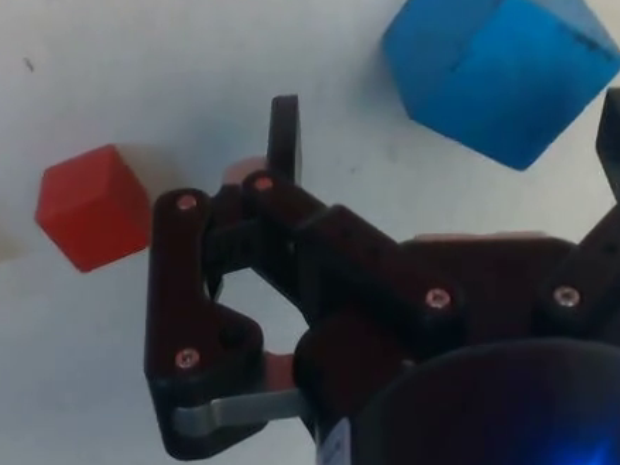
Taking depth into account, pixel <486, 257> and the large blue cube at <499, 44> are 0.110 m apart.
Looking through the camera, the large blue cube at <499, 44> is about 0.243 m away.
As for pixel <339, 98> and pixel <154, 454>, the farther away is pixel <154, 454>.
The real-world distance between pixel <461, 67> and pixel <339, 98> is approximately 0.074 m.
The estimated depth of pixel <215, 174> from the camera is 0.330 m.
